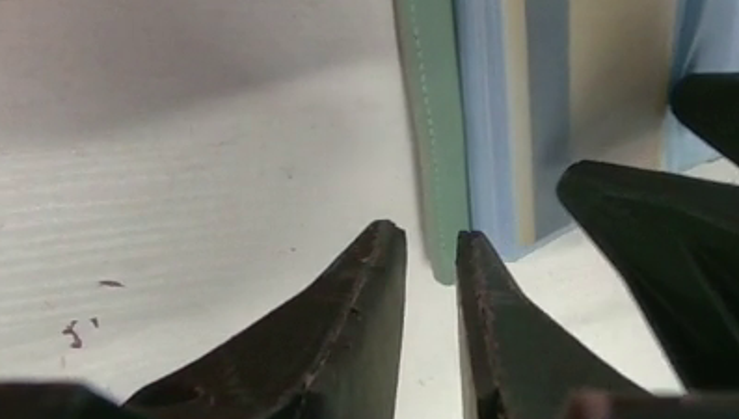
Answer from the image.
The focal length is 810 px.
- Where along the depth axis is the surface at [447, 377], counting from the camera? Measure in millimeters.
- I'd say 273 mm.
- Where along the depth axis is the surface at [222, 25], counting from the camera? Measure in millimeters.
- I'd say 167 mm.
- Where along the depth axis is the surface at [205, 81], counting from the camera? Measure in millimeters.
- I'd say 173 mm.
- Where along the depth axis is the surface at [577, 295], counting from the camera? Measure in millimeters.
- I'd say 274 mm.
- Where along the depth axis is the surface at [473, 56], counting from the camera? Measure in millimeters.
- I'd say 189 mm.
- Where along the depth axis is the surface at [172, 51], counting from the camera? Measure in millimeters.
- I'd say 166 mm.
